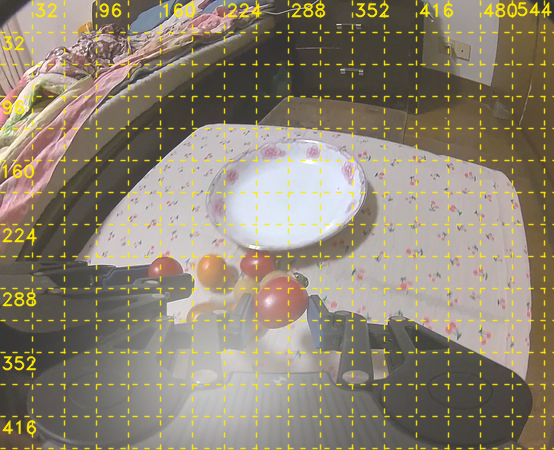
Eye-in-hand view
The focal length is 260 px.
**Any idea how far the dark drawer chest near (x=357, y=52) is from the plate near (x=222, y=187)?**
approximately 86.8 cm

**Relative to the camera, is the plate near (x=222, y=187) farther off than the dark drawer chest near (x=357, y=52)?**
nope

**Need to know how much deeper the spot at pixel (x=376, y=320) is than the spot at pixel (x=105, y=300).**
approximately 12.2 cm

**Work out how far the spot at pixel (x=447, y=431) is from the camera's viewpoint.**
approximately 3.2 cm

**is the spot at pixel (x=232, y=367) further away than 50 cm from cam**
nope

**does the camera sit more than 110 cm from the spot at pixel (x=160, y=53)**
nope

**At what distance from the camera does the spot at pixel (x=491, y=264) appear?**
approximately 21.3 cm

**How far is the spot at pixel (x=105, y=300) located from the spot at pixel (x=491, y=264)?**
approximately 33.3 cm

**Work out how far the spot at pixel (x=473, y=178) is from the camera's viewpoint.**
approximately 28.1 cm

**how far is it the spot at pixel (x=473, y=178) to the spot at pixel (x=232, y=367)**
approximately 38.2 cm

